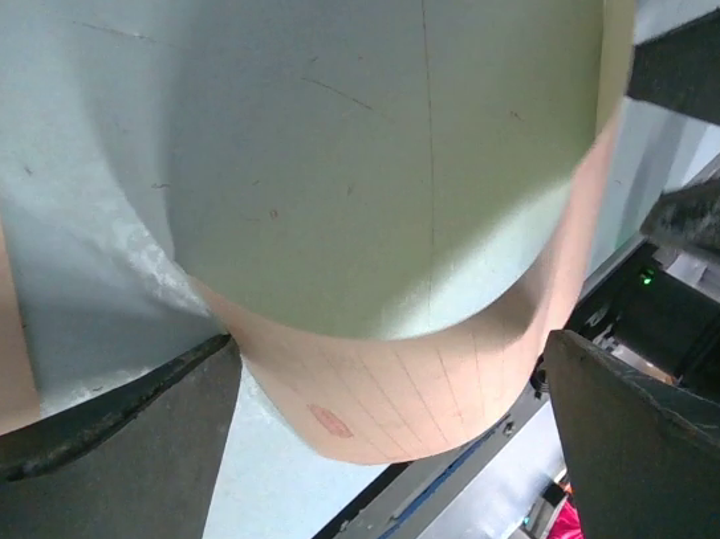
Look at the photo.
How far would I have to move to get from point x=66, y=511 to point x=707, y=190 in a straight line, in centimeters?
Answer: about 14.2 cm
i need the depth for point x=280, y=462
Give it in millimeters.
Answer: about 210 mm
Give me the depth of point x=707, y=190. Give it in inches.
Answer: about 5.2 in
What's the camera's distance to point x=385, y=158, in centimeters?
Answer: about 15.6 cm
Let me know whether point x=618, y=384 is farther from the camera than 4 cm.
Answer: yep
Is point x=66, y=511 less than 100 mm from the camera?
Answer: yep
